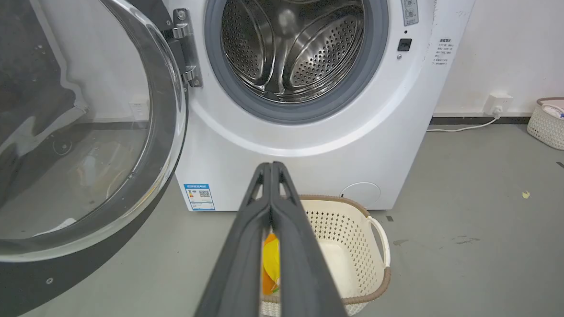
Which is farther from the spot the photo was taken from, the surface at column 156, row 276 or the surface at column 185, row 72?
[1] the surface at column 156, row 276
[2] the surface at column 185, row 72
Answer: 1
From where the camera is, is the surface at column 178, row 32 the more distant one compared to the surface at column 211, row 111?
[1] No
[2] Yes
Answer: 1
Give the depth of the surface at column 177, row 104 relative to the camera.
[1] 14.3 cm
[2] 30.3 cm
Answer: 2
